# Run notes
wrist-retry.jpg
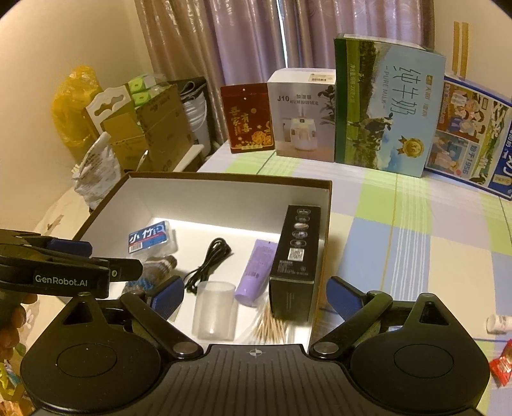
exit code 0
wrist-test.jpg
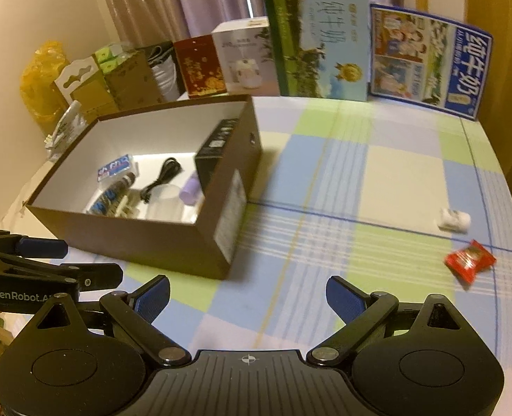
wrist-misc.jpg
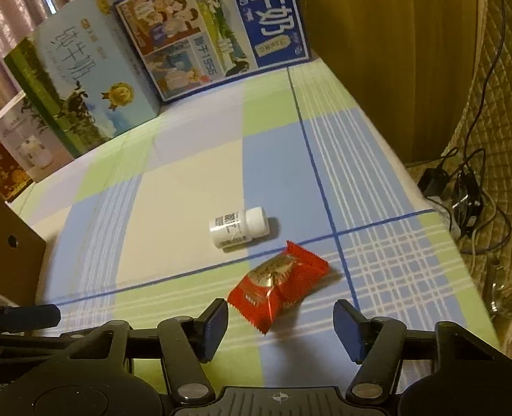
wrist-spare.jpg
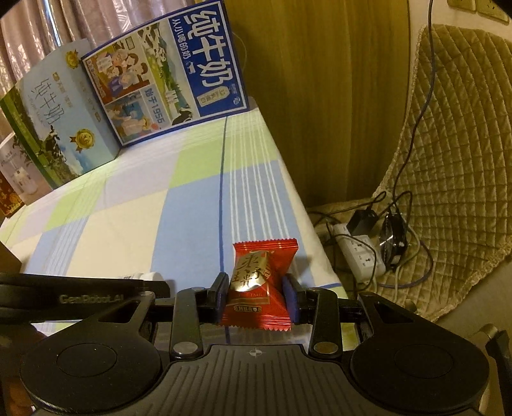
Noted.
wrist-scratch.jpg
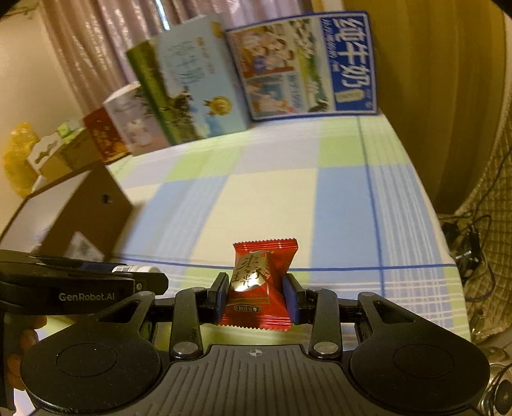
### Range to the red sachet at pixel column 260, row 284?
127 mm

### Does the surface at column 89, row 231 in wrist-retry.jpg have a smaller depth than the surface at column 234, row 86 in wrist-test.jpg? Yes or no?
yes

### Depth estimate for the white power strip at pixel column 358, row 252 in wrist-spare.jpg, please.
497 mm

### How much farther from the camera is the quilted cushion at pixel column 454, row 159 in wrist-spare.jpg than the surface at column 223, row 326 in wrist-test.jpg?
92 mm

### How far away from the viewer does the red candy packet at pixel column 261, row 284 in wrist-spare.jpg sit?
127 mm

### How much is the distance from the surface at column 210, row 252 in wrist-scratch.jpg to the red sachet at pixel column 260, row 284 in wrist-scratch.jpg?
175 mm

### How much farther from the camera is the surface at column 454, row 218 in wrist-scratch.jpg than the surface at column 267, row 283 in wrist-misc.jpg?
292 mm

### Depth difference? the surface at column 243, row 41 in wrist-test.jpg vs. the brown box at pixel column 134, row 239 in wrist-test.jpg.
209 mm

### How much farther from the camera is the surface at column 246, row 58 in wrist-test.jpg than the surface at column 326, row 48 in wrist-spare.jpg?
102 mm

